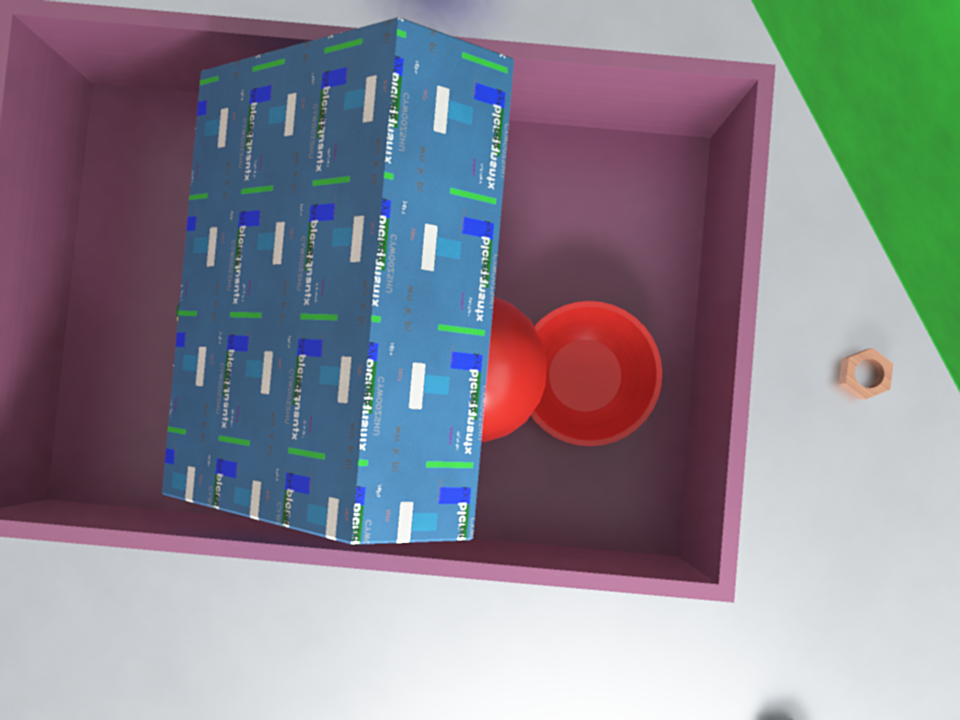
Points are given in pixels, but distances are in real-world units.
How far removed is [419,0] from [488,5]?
4.1 cm

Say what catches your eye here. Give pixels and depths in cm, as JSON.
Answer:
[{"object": "box", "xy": [341, 285], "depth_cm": 46.6}]

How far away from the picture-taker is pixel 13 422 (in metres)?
0.613

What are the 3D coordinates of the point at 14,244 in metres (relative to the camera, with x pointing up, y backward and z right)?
(0.059, -0.594, -0.237)

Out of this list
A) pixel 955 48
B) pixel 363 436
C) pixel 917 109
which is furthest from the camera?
pixel 917 109

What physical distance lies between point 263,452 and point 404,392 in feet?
0.250

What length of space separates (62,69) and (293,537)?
0.286 m

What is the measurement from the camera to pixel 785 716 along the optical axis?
667mm

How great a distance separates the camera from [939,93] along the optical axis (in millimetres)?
1012

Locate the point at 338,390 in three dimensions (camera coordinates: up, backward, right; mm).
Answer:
(-12, -462, -56)

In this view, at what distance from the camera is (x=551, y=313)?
0.646m

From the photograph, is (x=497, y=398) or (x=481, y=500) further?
(x=481, y=500)

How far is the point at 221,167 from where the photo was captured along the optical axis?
54.2 cm

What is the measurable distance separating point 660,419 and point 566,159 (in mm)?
161

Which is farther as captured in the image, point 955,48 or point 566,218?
point 955,48

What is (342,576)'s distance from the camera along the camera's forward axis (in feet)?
2.203

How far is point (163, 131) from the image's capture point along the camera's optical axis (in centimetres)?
68.2

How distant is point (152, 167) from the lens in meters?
0.681
